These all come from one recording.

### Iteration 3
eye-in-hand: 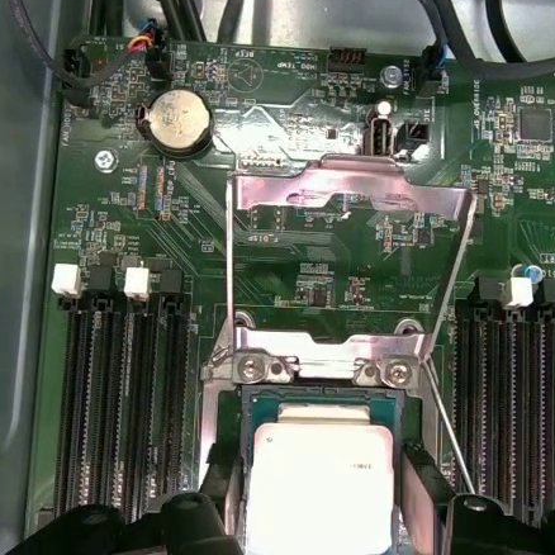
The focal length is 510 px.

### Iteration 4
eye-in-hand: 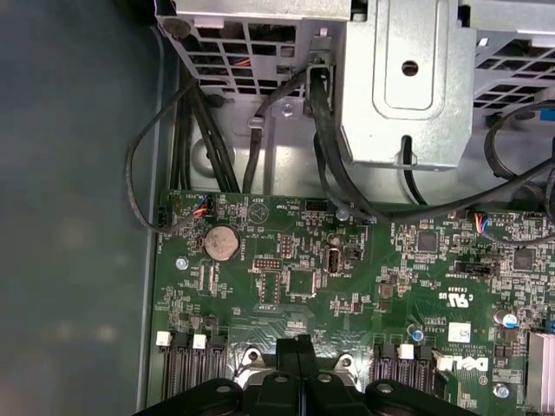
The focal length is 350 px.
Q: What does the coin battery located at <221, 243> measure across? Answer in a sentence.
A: I'd put it at 22mm.
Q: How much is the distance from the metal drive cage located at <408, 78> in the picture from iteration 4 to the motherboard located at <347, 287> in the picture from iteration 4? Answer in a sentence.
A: I get 124mm.
